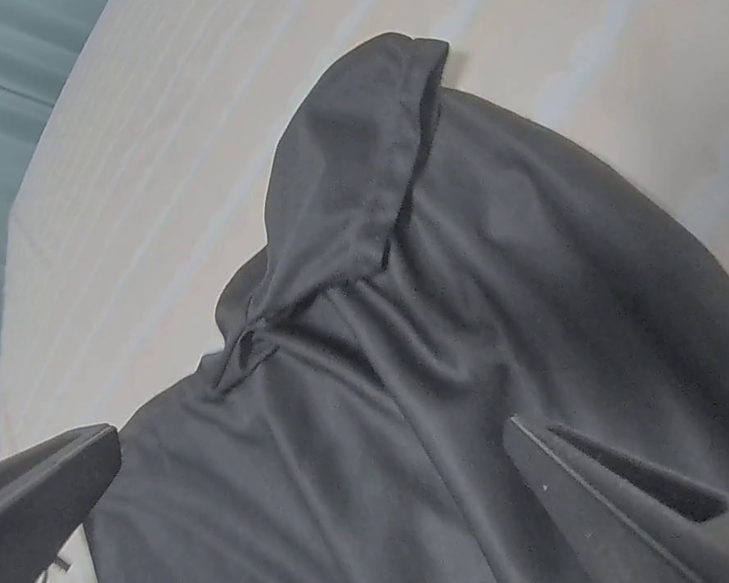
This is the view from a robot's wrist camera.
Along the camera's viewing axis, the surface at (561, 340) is 6 inches out.
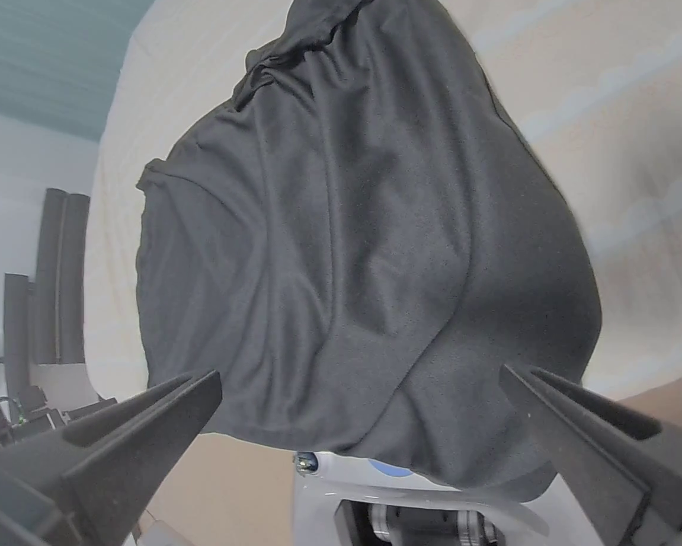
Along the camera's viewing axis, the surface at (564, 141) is 5 inches out.
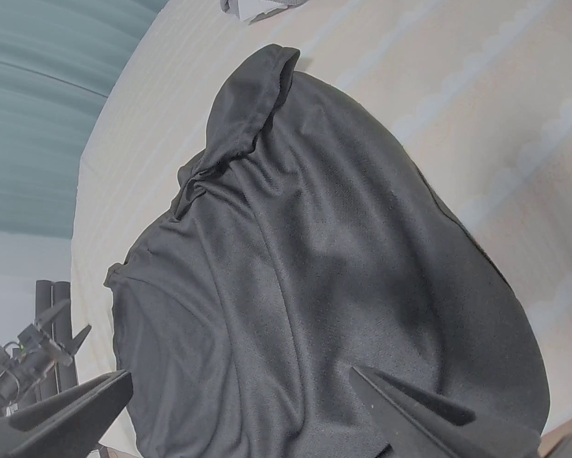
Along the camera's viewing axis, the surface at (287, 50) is 8 inches out.
